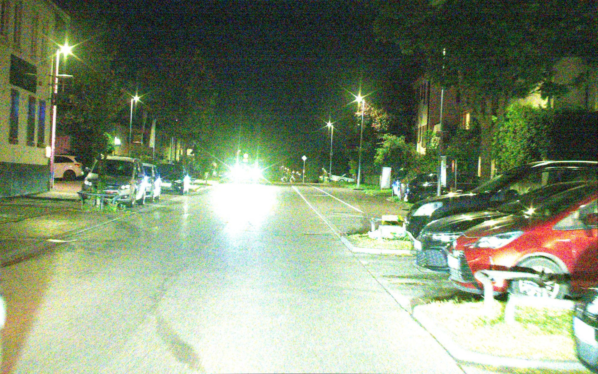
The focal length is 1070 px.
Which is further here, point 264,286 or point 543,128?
point 543,128

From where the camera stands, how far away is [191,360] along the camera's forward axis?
8.53m

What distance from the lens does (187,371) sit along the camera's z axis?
318 inches

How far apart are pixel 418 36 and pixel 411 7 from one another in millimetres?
891

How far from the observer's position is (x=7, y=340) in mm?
6522

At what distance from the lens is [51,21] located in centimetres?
4063

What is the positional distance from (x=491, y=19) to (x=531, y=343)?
11949 millimetres

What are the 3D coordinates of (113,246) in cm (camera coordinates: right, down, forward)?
(-334, 114, 1944)

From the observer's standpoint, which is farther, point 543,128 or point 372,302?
point 543,128

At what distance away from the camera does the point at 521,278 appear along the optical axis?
10.7 m

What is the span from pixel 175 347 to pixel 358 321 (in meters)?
2.40

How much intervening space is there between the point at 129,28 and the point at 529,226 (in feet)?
72.4

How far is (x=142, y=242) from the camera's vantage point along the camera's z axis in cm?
2036

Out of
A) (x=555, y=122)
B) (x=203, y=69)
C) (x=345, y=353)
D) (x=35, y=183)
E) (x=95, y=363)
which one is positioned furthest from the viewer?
(x=203, y=69)

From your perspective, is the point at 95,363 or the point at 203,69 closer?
the point at 95,363

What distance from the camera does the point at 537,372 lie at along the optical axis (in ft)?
26.0

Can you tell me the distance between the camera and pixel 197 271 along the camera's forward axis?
15591mm

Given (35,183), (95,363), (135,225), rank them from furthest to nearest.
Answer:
(35,183), (135,225), (95,363)

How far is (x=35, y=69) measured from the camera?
38298 mm

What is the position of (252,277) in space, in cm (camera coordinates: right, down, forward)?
(-61, 130, 1481)

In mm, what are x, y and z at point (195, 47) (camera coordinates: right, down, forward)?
(-5639, -7480, 59252)

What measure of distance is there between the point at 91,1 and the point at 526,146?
32.0m

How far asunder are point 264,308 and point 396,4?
32.9ft
